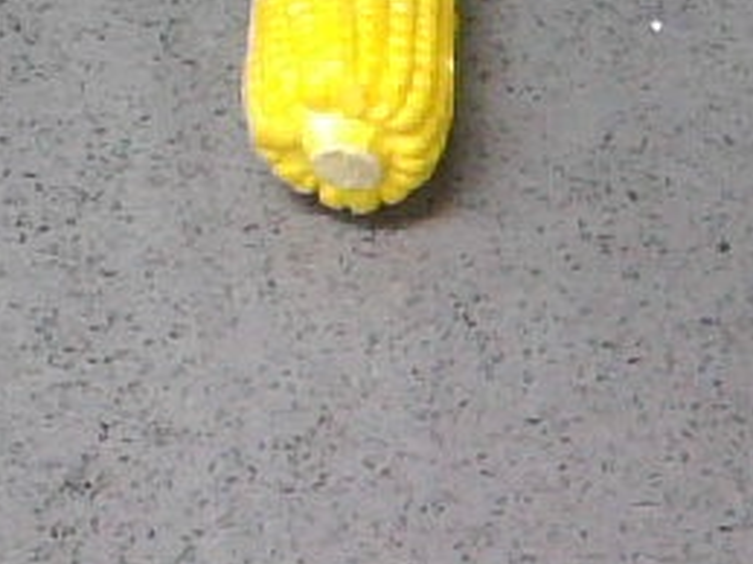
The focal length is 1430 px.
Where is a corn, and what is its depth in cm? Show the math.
Pixel: (353, 1)
Opposite edges: (254, 8), (454, 8)
Apparent size = 454 - 254 = 200 px
True size: about 4.9 cm
Distance = focal length * true size / apparent size = 1430 * 4.9 / 200 = 35.0 cm
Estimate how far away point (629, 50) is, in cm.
39.9
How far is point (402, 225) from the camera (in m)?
0.364
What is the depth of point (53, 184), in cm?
36.8
